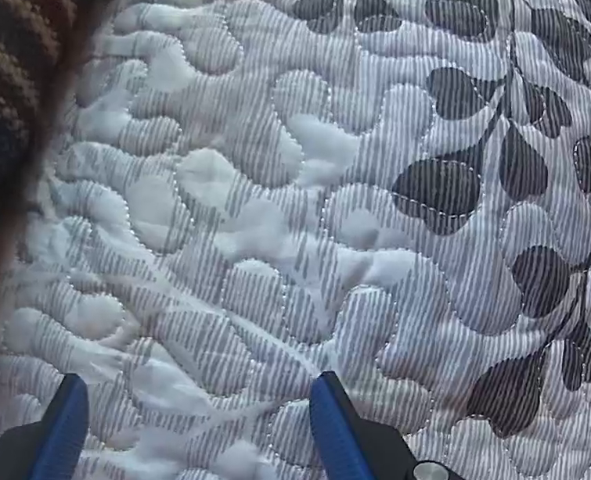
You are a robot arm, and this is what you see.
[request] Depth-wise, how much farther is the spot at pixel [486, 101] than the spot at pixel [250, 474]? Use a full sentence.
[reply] The depth offset of the spot at pixel [486, 101] relative to the spot at pixel [250, 474] is 2.1 cm.
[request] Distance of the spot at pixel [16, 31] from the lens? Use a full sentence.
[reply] The camera is separated from the spot at pixel [16, 31] by 13.3 cm.
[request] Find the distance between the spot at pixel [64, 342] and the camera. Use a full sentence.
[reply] The camera depth at the spot at pixel [64, 342] is 14.2 cm.
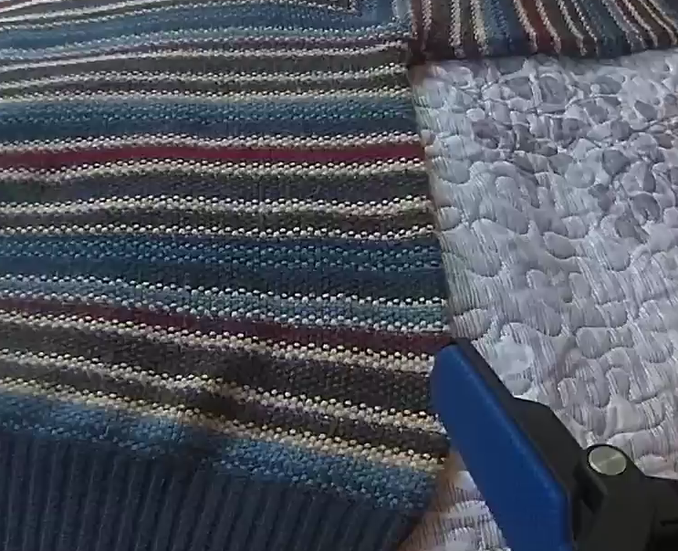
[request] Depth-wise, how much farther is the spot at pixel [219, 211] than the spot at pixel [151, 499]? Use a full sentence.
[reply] The depth offset of the spot at pixel [219, 211] relative to the spot at pixel [151, 499] is 7.8 cm.
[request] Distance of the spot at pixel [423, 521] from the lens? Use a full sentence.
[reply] The camera is separated from the spot at pixel [423, 521] by 25.6 cm.
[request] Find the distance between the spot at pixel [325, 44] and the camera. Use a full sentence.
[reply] The camera depth at the spot at pixel [325, 44] is 40.9 cm.
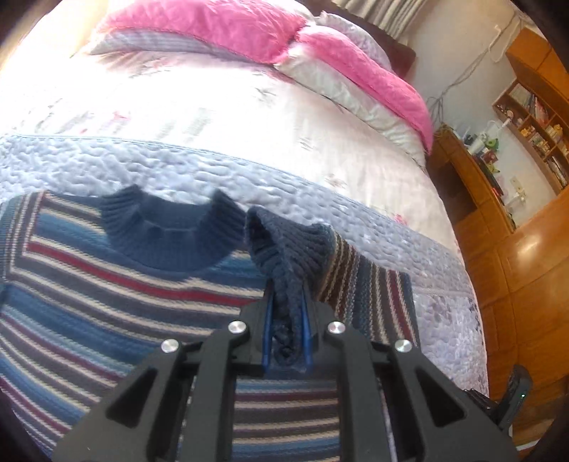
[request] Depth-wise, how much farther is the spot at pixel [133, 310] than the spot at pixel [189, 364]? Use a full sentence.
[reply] The depth offset of the spot at pixel [133, 310] relative to the spot at pixel [189, 364] is 9.8 cm.
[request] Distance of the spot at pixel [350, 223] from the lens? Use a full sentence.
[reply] The camera is separated from the spot at pixel [350, 223] by 35.1 cm.
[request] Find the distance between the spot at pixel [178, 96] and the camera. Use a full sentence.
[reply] The camera depth at the spot at pixel [178, 96] is 31.7 cm.
